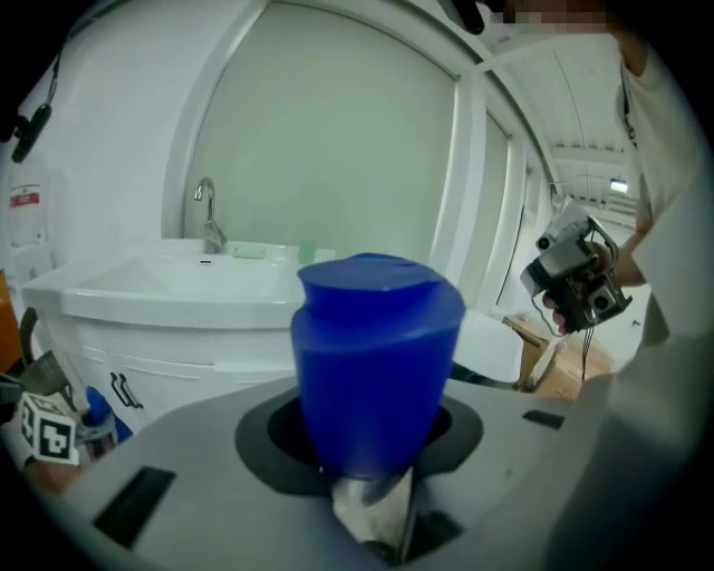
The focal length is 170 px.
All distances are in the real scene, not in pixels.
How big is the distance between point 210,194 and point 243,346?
20.67 inches

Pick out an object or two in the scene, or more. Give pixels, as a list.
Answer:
- blue bottle (374, 358)

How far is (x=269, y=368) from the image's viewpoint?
0.309m

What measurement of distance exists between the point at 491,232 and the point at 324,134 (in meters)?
1.846

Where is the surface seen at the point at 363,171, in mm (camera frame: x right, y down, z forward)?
(38, -643, 834)

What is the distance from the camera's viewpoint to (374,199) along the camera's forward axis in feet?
3.008

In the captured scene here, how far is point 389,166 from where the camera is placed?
88.1 centimetres

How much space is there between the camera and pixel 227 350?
260 millimetres

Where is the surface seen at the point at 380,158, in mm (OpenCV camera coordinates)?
(144, -747, 845)

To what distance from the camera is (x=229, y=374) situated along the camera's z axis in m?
0.268

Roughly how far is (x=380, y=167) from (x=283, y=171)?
0.544 meters

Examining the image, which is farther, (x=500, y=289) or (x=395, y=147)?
(x=500, y=289)

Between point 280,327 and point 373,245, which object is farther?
point 373,245

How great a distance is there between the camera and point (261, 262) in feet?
1.779

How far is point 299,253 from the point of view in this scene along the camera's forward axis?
639mm

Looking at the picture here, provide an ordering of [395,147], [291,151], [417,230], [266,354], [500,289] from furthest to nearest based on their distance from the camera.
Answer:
1. [500,289]
2. [417,230]
3. [395,147]
4. [291,151]
5. [266,354]

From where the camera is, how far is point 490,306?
67.87 inches

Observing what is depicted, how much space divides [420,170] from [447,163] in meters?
0.321
